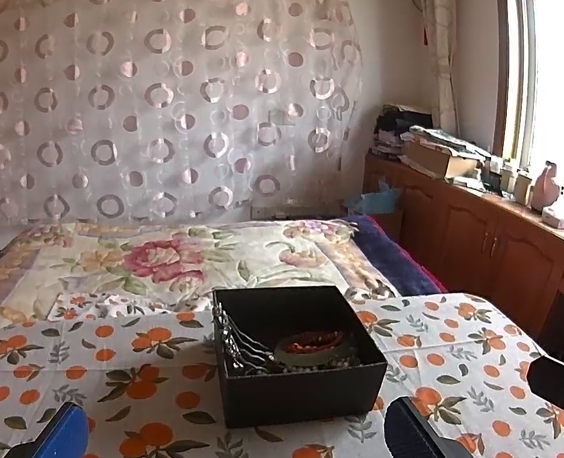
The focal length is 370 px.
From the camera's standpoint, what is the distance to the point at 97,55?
170.9 cm

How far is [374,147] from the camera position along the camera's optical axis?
2.359 metres

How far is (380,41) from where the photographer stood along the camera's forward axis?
214.7 cm

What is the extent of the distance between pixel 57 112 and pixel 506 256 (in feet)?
7.628

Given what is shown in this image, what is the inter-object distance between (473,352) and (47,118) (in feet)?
7.120

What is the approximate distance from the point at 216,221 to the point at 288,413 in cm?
203.0

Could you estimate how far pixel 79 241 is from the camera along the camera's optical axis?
3.965 ft

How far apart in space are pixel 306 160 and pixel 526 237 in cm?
136.2

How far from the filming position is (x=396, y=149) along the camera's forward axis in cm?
217.4

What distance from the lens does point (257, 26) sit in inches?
75.69

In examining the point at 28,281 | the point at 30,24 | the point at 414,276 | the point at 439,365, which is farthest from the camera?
the point at 30,24

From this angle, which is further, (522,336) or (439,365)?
(522,336)

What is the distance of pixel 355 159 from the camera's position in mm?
2357

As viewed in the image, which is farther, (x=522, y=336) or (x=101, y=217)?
(x=101, y=217)

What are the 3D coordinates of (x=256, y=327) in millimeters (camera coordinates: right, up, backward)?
(-25, -98, -360)

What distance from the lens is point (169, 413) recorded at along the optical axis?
26.4cm

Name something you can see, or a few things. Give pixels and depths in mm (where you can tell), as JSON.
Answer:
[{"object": "dark ring-shaped bangle", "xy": [301, 355]}, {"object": "black open box", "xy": [301, 392], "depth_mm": 255}, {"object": "floral bedspread", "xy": [177, 257], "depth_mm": 1170}, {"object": "silver hair comb", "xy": [238, 343]}, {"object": "cabinet", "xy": [508, 245], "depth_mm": 1349}]

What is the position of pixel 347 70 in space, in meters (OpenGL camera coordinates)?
(0.423, 1.000, -2.143)
